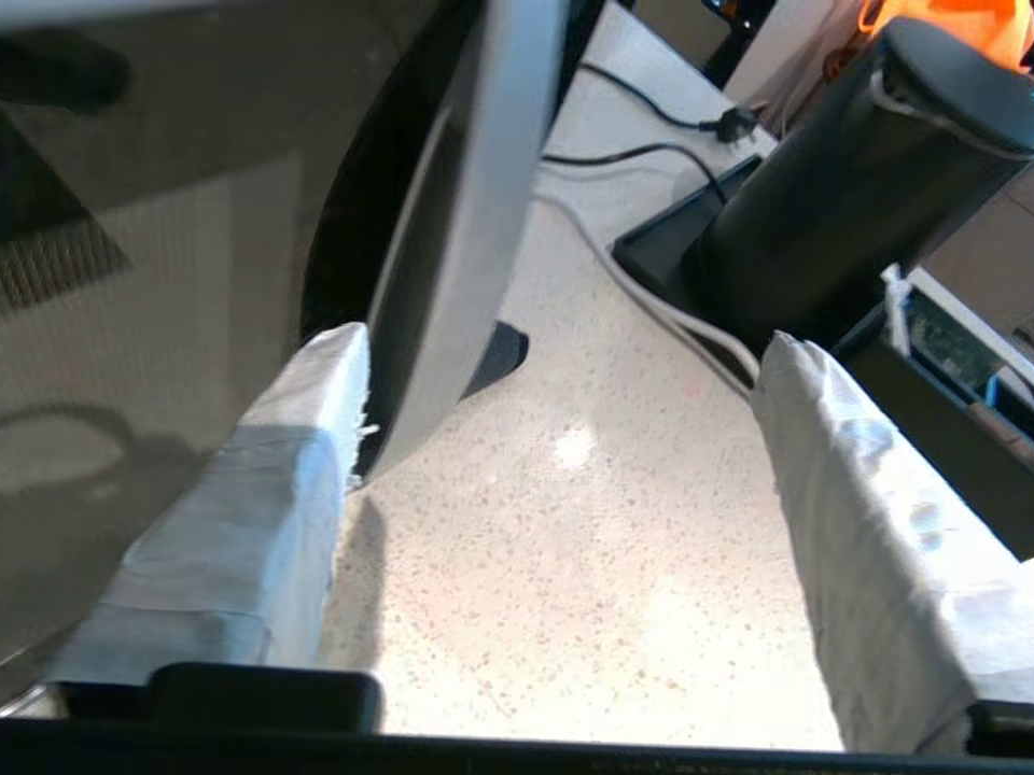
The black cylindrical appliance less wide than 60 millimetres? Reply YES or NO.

NO

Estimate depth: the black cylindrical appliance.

388 millimetres

